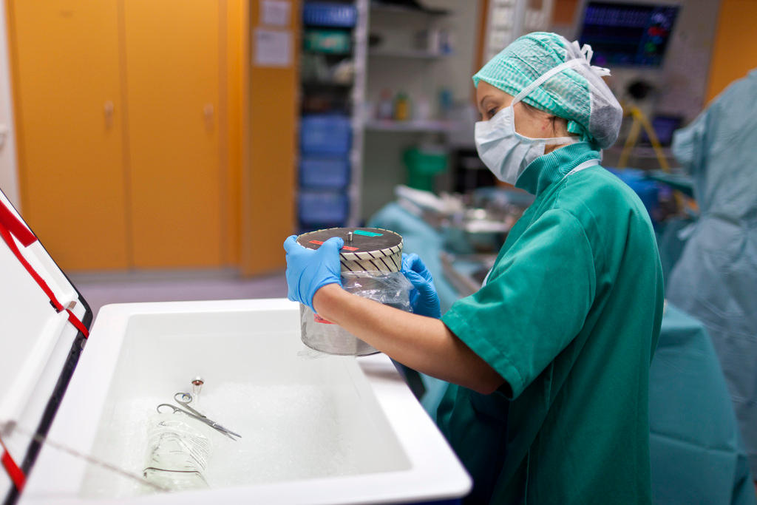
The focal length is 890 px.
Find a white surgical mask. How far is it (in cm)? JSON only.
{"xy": [509, 140], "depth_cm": 175.0}
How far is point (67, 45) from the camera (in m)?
4.248
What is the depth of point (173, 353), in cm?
179.8
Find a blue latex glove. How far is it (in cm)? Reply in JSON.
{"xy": [311, 268], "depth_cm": 155.2}
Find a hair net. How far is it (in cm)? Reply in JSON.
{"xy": [561, 86], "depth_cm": 165.8}
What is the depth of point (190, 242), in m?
4.845
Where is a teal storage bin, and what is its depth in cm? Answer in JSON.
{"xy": [327, 41], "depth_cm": 498.5}
